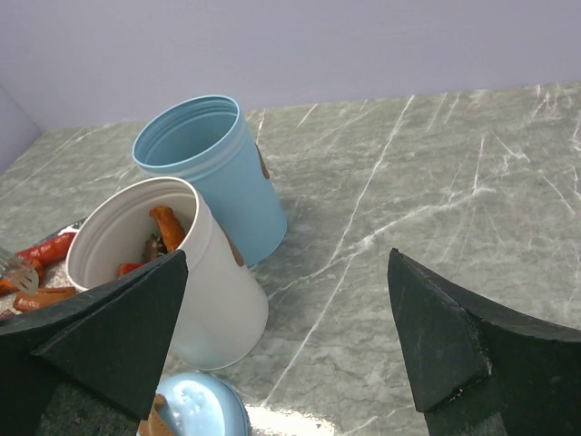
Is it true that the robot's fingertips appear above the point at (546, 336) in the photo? Yes.
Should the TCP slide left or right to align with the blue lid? For the blue lid, it's left.
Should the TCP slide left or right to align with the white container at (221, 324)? For the white container, it's left.
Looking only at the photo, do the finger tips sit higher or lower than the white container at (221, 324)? The finger tips are higher in the photo.
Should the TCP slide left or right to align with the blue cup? For the blue cup, it's left.
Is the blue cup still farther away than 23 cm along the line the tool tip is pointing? no
